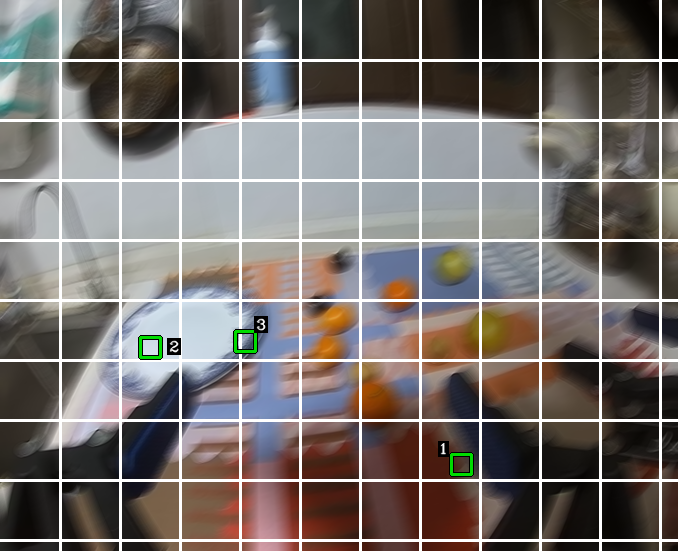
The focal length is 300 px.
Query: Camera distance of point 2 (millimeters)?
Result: 318
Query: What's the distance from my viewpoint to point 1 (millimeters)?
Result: 190
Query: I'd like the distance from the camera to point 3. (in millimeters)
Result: 315
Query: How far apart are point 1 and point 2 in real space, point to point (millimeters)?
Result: 365
